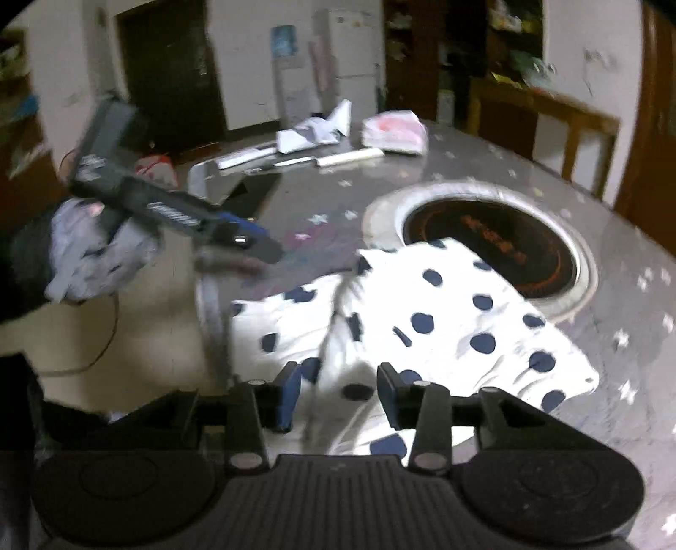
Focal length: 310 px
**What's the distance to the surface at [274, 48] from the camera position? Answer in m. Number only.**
2.614

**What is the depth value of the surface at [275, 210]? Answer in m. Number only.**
0.436

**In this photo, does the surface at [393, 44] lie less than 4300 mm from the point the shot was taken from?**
Yes

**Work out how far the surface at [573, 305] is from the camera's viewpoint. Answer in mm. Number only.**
267

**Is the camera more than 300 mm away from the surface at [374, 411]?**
No

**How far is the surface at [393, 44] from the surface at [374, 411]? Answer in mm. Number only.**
4076

